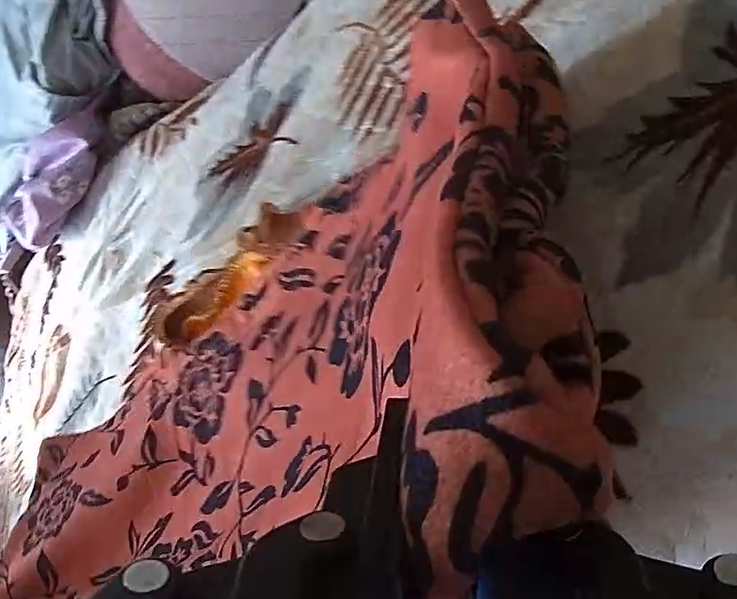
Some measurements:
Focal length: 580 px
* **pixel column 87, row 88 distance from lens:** 64.6 cm.
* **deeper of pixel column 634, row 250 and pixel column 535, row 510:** Pixel column 634, row 250.
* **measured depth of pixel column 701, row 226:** 19.2 cm.
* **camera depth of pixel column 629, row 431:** 18.8 cm.
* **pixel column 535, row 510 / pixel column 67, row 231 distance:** 80.2 cm.
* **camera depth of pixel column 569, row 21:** 26.6 cm.
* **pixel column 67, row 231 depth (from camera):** 72.9 cm.
